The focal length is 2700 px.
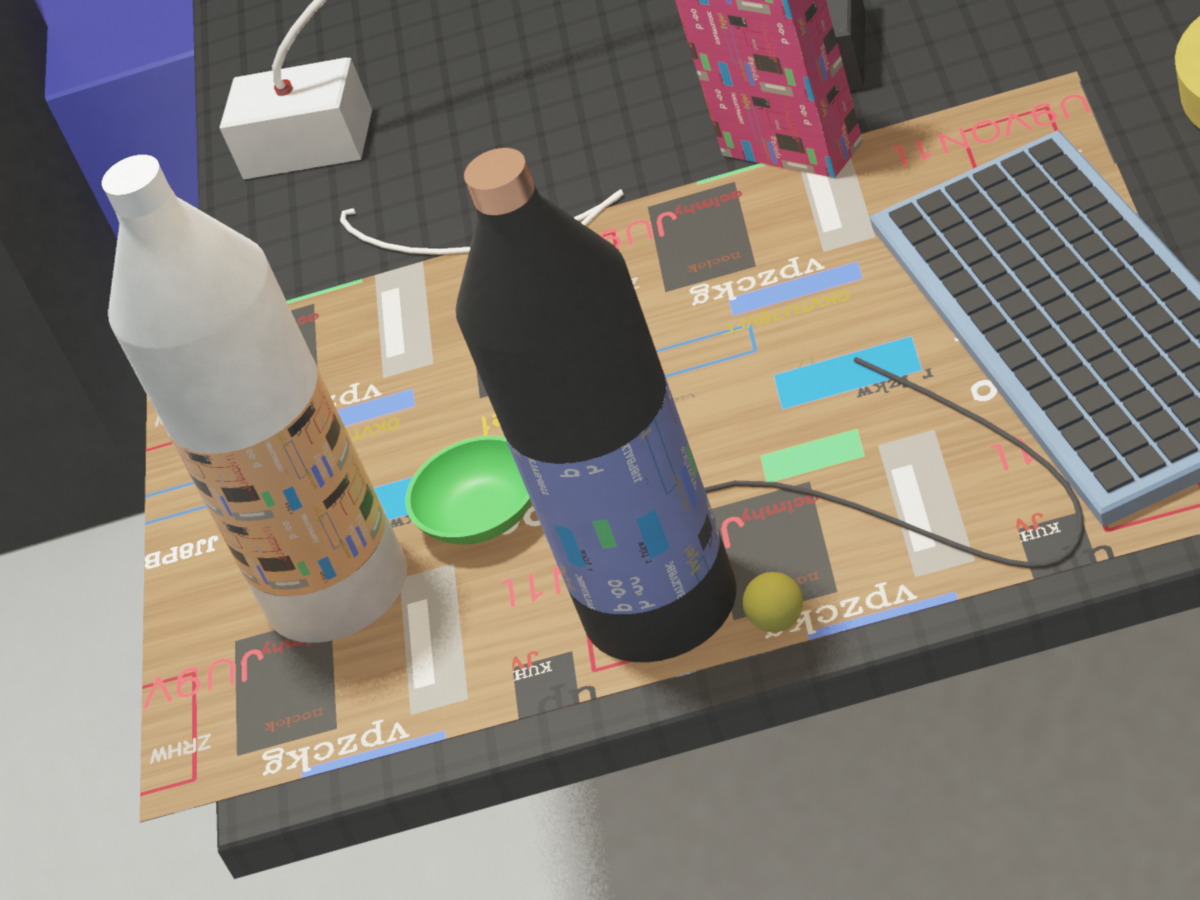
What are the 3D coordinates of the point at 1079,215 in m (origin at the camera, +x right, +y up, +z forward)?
(0.283, 0.138, 1.591)

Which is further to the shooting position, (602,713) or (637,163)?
(637,163)

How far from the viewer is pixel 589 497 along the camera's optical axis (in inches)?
53.75

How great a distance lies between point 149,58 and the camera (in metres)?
3.022

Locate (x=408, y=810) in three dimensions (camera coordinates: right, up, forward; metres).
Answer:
(-0.102, -0.193, 1.441)

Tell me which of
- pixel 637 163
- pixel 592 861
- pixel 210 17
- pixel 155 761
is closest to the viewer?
pixel 155 761

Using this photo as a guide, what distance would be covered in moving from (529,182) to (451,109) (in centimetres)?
60.7

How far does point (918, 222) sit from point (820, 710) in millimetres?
344

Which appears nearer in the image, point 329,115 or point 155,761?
point 155,761

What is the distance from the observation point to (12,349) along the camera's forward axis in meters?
2.785

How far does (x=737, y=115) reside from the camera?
1.710 meters

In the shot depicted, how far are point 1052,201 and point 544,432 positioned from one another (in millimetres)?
423

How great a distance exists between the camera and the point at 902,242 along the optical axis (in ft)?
5.311

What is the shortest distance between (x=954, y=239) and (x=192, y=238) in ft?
1.574

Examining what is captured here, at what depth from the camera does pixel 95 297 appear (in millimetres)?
2989

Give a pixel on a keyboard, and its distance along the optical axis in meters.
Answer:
(1066,316), 1.531 meters

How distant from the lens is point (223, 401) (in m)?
1.402

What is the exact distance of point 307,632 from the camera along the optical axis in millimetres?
1527
